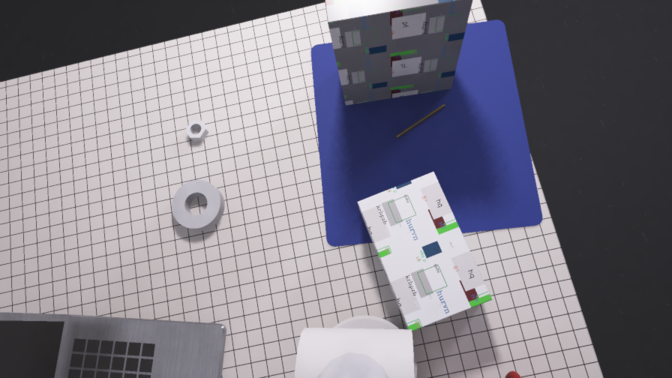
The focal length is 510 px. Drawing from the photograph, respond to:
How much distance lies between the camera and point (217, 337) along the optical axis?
65.4 centimetres

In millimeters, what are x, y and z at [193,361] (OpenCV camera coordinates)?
(-180, 218, 650)

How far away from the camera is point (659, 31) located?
5.147 ft

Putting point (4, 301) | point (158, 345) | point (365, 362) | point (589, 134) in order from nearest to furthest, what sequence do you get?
1. point (365, 362)
2. point (158, 345)
3. point (4, 301)
4. point (589, 134)

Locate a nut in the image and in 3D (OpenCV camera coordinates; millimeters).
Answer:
(200,134), at (-192, -77, 727)

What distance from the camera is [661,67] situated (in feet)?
5.053

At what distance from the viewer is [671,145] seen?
1.478 m

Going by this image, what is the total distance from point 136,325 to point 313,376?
342mm

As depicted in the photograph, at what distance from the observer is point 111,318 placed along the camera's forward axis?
0.676m

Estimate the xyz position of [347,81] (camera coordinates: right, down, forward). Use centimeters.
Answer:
(1.5, -13.8, 65.6)

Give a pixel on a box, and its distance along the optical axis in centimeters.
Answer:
[423, 252], 59.9 centimeters

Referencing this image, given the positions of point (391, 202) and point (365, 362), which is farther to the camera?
point (391, 202)

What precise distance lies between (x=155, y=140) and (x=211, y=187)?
125 mm

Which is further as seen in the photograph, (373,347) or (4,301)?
(4,301)

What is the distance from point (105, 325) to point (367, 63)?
47.9 cm

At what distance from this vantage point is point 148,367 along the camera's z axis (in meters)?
0.653

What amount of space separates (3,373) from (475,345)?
1.811 ft

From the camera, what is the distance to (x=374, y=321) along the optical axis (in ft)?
2.021

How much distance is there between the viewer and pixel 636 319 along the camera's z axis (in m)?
1.373
